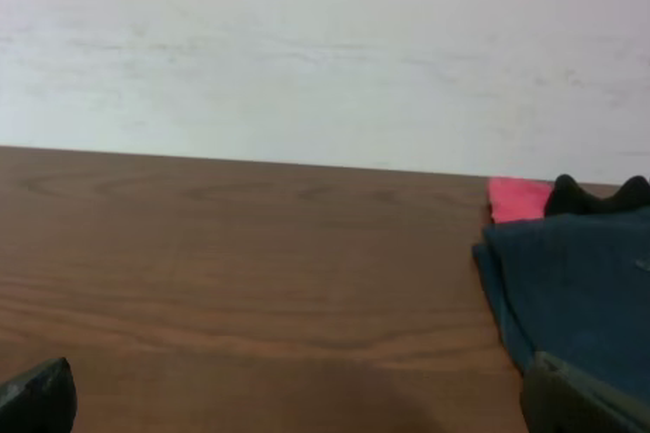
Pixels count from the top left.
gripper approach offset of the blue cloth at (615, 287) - 218 mm.
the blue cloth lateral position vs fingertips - 238 mm to the right.
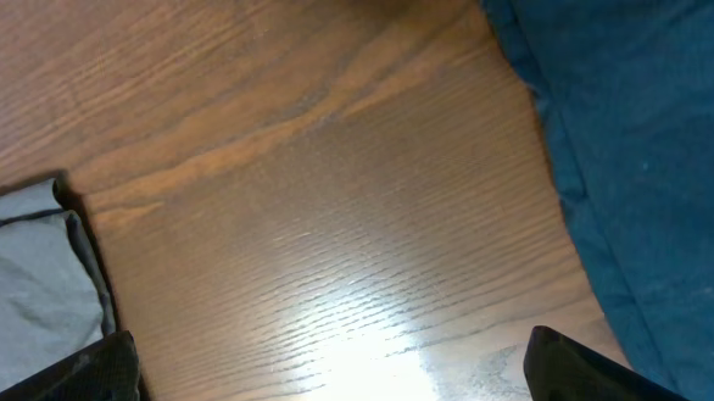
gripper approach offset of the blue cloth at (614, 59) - 156 mm.
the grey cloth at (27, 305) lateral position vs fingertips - 244 mm to the left.
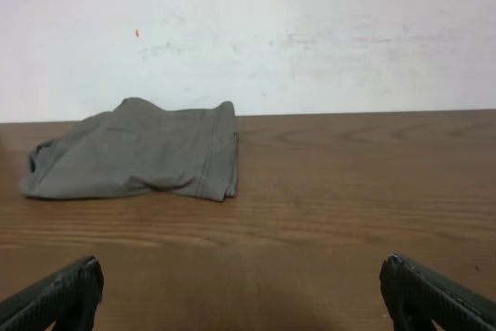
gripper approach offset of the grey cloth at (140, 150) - 334 mm.
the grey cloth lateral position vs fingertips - 149 mm to the left.
